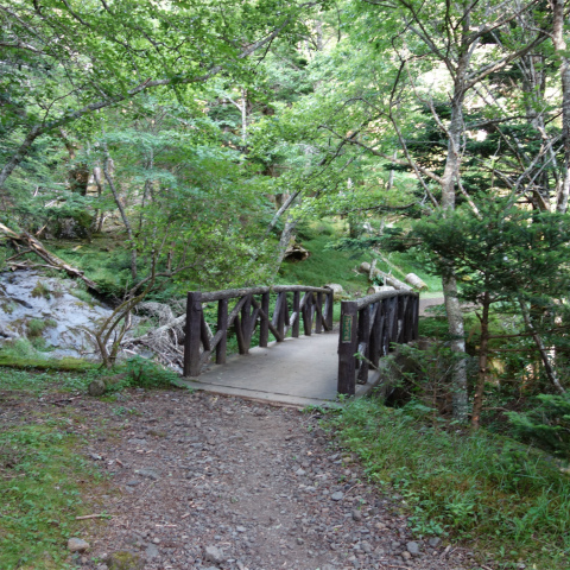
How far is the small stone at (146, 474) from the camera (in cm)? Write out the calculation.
Edge pixels: (135, 470), (159, 477)
True size ≈ 18.8 cm
Apparent size = sqrt((159 - 135)^2 + (477 - 470)^2) = 25 px
Focal length ≈ 440 px
Distance = focal length * true size / apparent size = 440 * 18.8 / 25 = 330.9 cm
